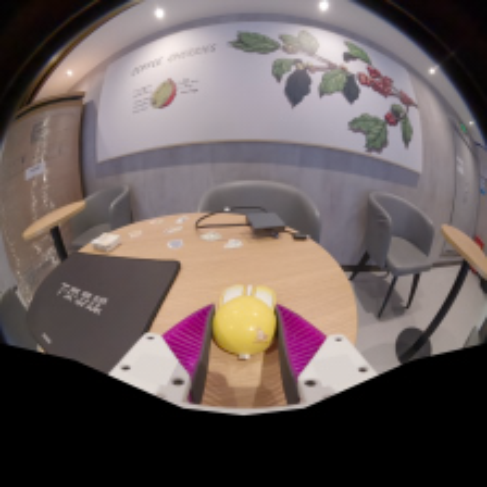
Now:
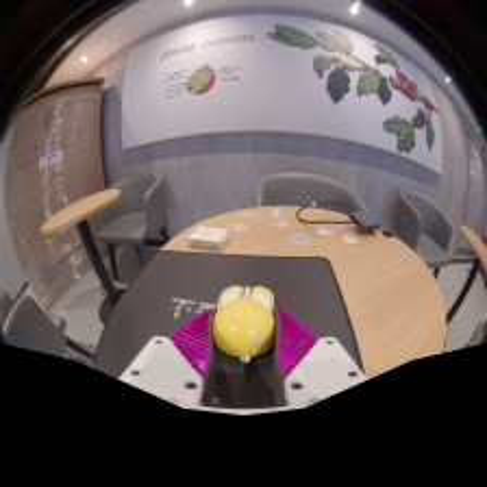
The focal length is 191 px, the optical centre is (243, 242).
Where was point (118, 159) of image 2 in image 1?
[94, 172]
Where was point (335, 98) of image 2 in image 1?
[294, 101]
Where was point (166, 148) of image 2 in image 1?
[133, 161]
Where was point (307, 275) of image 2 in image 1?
[148, 275]
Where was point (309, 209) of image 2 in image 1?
[218, 215]
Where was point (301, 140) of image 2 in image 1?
[257, 147]
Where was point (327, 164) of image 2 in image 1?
[286, 170]
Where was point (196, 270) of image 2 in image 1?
[83, 266]
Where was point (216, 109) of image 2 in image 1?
[176, 122]
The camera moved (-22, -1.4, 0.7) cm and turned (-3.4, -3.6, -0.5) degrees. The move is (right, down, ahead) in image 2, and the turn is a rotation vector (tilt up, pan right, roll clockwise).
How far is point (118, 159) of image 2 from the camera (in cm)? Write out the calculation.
Same point in image 1: (94, 172)
Lens distortion: too large to triangulate
Depth ≈ 139.0 cm
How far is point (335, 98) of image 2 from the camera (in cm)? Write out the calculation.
Same point in image 1: (294, 101)
Lens distortion: too large to triangulate
Depth ≈ 87.9 cm
